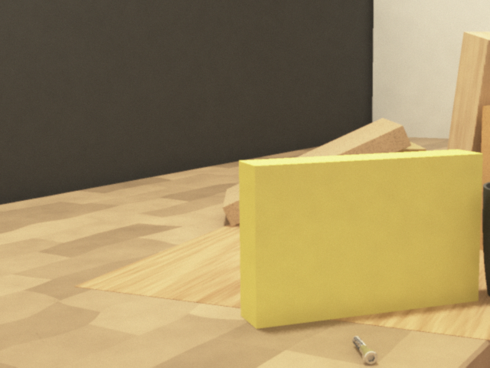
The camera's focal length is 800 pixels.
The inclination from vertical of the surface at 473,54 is 0°.
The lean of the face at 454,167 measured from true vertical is 0°.
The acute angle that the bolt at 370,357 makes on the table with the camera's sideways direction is 82°.
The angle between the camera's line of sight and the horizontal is 8°.
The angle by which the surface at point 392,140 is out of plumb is 0°.
